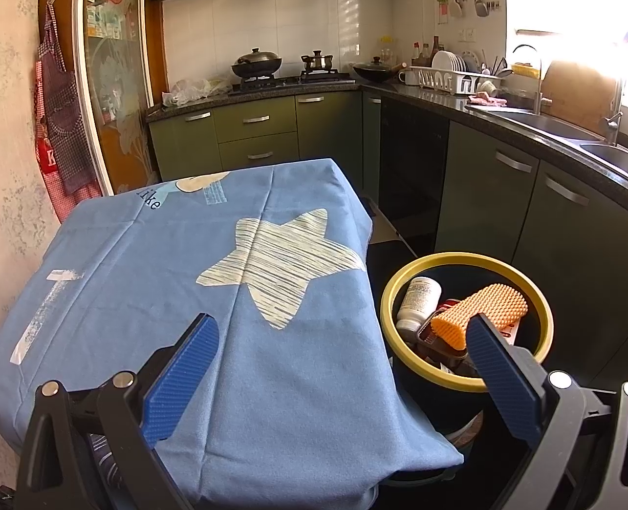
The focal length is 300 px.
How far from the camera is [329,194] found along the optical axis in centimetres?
50.9

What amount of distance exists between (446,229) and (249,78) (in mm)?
1481

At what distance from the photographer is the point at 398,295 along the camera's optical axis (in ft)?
1.281

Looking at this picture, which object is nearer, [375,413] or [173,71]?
[375,413]

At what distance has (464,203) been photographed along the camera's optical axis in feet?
2.901

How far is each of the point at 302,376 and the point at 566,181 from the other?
0.639 meters

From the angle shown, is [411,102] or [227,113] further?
[227,113]

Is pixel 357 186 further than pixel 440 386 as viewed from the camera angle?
Yes

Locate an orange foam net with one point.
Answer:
(484, 307)

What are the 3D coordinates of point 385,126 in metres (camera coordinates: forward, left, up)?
(1.352, -0.347, 0.630)

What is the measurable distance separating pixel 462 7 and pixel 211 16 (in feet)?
5.317

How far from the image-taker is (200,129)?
4.937 ft

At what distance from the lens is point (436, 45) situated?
1329 millimetres

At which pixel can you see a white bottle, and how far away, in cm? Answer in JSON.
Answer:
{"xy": [418, 297], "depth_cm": 37.6}

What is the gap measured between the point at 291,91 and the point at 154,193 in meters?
1.227

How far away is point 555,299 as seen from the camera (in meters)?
0.550

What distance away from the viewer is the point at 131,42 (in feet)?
3.667

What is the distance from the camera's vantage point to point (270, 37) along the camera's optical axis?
166.4 centimetres

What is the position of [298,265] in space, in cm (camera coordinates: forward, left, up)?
(36.4, 1.8, -1.3)

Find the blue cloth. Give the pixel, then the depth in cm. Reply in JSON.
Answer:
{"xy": [198, 256], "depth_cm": 39.7}
